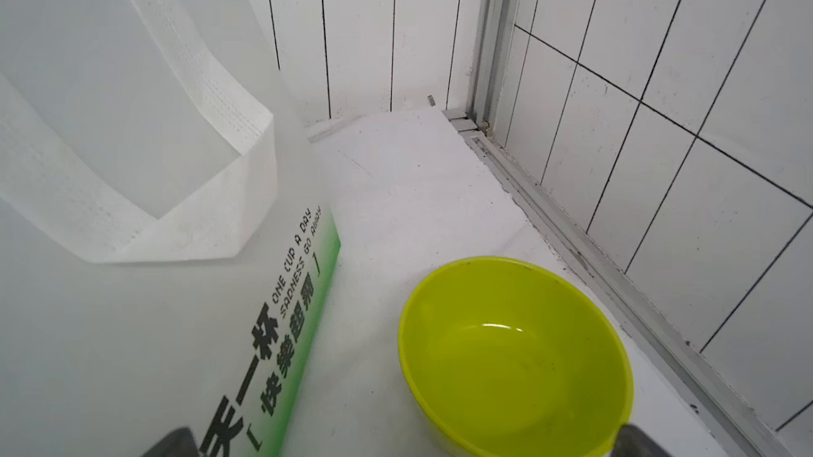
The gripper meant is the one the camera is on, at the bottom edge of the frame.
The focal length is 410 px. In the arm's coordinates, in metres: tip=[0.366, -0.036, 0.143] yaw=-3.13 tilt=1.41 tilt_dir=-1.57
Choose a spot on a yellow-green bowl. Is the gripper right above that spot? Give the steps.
Yellow-green bowl: at (514, 358)
Where the gripper would land: below the picture
Error right in the picture ≈ 0.071 m
Error up in the picture ≈ 0.107 m
Picture right, in the arm's axes = (cos(yaw), sin(yaw)) = (cos(-3.13), sin(-3.13)) = (-1.000, -0.012)
Picture up, in the arm's axes = (-sin(yaw), cos(yaw)) = (0.012, -1.000)
Move = error right × picture right + error up × picture up = 0.071 × (-1.000, -0.012) + 0.107 × (0.012, -1.000) = (-0.070, -0.108) m
Target = tip + move = (0.366, -0.036) + (-0.070, -0.108) = (0.296, -0.144) m
Length of the move = √((-0.070)² + (-0.108)²) = 0.129 m
Lined up (within 0.02 m)? 0.129 ≥ 0.02, so no
